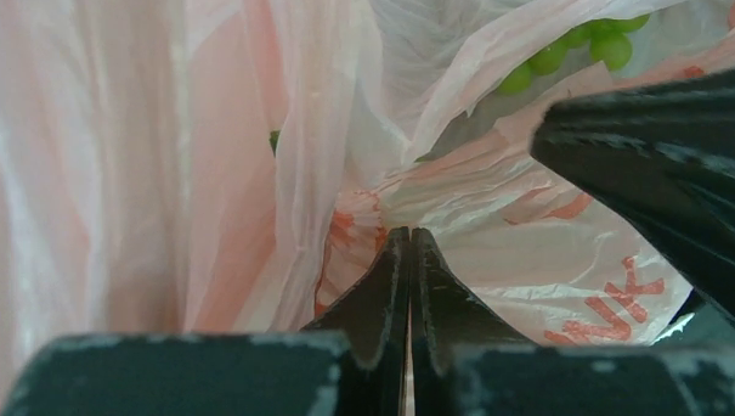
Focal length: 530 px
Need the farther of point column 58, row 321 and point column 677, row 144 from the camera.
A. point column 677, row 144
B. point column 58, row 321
B.
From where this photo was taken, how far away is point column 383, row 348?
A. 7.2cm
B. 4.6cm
A.
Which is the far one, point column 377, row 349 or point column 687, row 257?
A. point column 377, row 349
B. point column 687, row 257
B.
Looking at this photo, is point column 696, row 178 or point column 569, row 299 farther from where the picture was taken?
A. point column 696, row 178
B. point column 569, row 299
B.
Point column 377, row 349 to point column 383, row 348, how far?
0.1cm
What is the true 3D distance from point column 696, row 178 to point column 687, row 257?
2.7cm
